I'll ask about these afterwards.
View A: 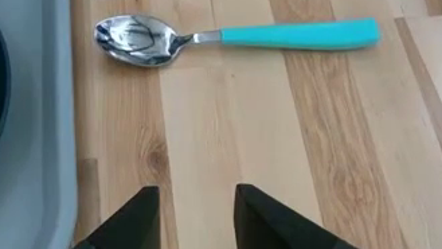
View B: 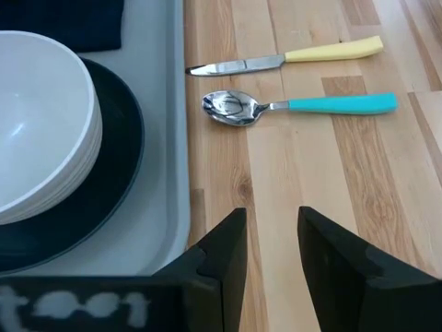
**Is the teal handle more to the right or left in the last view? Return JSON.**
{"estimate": "right"}

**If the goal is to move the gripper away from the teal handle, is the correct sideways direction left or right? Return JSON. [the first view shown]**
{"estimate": "left"}

